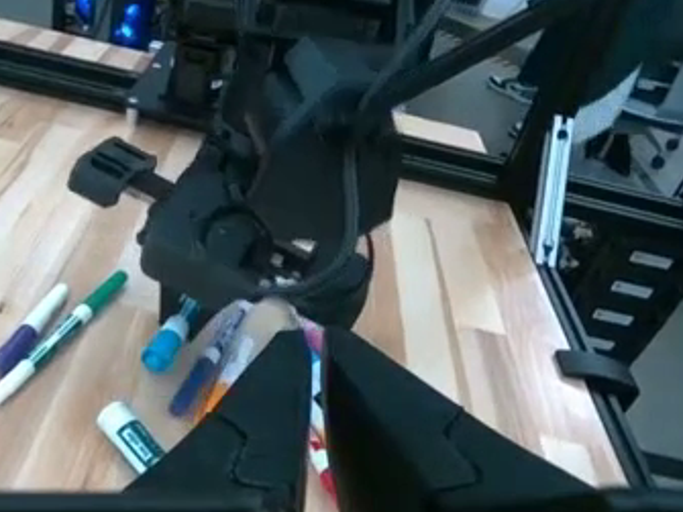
When you look at this picture and think about how far things are from the camera, which would you say is nearer, the surface at (131,98) or the surface at (21,200)?
Answer: surface at (21,200)
Find the depth of the surface at (259,427). Measure in inches. Number only.
Answer: 2.8
How far into the scene is the surface at (447,147), counting from the camera, in inches? Number only.
Answer: 30.5
camera-to-surface at (380,245) minus camera-to-surface at (41,402), in inches? Number only.
Answer: 9.5
